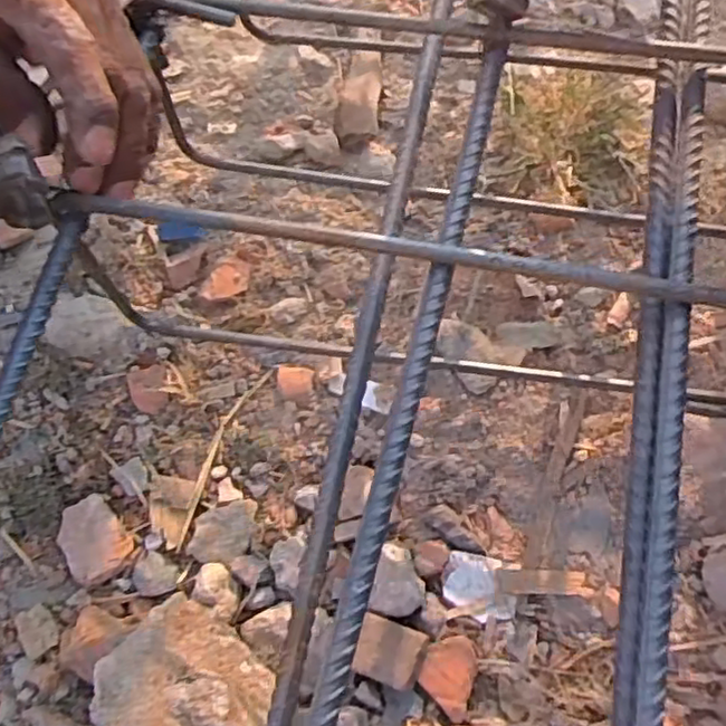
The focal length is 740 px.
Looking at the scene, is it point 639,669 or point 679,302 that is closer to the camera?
point 639,669

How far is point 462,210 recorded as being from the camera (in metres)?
0.303

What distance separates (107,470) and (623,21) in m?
0.495

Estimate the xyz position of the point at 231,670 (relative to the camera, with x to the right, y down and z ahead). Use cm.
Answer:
(-6.2, 14.5, 34.8)

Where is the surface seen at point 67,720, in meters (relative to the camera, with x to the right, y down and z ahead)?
(-0.141, 0.171, 0.352)

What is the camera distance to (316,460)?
0.419 m

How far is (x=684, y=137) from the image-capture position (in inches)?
12.14

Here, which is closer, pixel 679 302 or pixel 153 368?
pixel 679 302

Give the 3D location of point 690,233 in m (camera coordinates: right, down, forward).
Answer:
(0.129, -0.051, 0.290)

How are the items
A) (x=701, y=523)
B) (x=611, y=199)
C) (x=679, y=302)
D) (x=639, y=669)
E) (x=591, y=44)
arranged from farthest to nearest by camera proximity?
(x=611, y=199) → (x=701, y=523) → (x=591, y=44) → (x=679, y=302) → (x=639, y=669)

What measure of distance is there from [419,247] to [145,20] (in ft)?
0.604

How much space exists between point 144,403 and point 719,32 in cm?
51.3

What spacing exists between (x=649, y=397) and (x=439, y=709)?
201mm

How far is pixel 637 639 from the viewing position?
25.0 cm

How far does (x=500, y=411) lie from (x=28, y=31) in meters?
0.306

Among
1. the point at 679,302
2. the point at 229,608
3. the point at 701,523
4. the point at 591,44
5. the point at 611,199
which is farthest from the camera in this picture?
the point at 611,199

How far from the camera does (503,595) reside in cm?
39.5

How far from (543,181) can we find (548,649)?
0.293m

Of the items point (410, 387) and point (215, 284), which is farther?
point (215, 284)

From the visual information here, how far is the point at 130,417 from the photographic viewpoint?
16.81 inches

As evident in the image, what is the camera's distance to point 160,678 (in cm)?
33.1

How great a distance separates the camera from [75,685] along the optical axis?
0.367m

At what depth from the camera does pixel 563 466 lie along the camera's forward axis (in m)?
0.423
